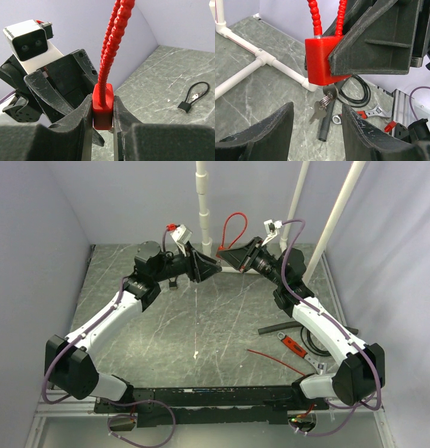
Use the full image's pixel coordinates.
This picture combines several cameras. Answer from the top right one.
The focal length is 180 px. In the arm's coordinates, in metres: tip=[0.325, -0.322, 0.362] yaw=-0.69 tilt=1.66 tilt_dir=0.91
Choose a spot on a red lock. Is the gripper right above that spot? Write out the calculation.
Red lock: pixel (318, 60)
Spot straight below the gripper: (317, 106)
Gap right in the image ~ -0.014 m
Gap up in the image ~ -0.001 m
Image right, in the arm's axes = (cos(yaw), sin(yaw)) = (cos(-0.69), sin(-0.69)) = (0.771, -0.637)
Image up, in the arm's axes = (-sin(yaw), cos(yaw)) = (0.637, 0.771)
Move = gap right * image right + gap up * image up = -0.014 * (0.771, -0.637) + (-0.001) * (0.637, 0.771) = (-0.011, 0.008) m
Goal = tip + move = (0.325, -0.322) + (-0.011, 0.008) = (0.314, -0.314) m
Length of the move = sqrt((-0.011)**2 + 0.008**2) = 0.014 m
Lined up (within 0.02 m)? 0.014 < 0.02, so yes
